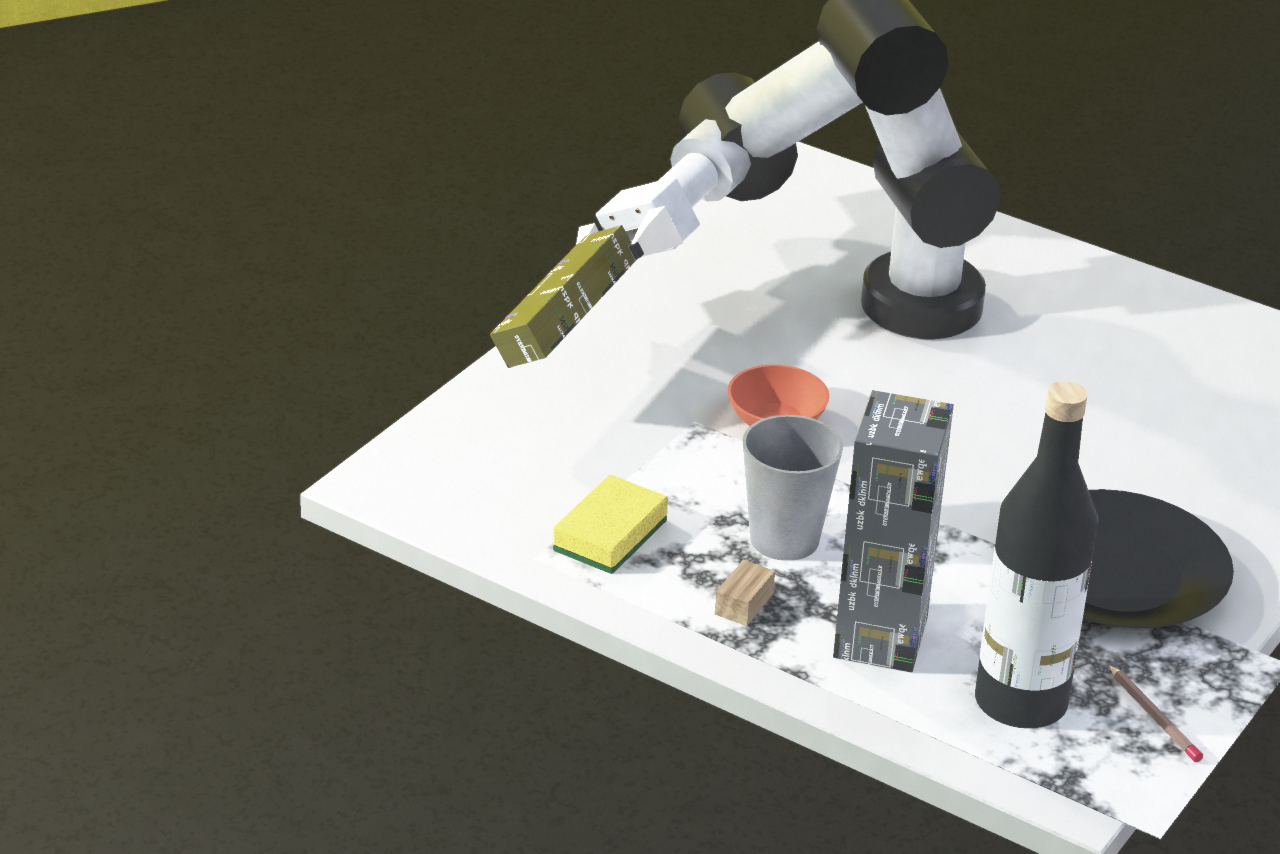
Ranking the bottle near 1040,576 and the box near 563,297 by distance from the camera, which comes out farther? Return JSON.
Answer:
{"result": "box"}
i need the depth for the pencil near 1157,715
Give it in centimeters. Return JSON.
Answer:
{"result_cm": 232}
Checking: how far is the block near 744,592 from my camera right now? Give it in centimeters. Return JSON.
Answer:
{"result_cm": 240}
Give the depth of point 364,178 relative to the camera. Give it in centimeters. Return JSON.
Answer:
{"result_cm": 472}
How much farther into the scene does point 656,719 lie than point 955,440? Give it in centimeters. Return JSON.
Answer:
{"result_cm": 101}
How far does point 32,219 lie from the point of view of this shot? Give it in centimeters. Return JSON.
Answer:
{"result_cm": 457}
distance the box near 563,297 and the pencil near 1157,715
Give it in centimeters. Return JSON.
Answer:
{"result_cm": 66}
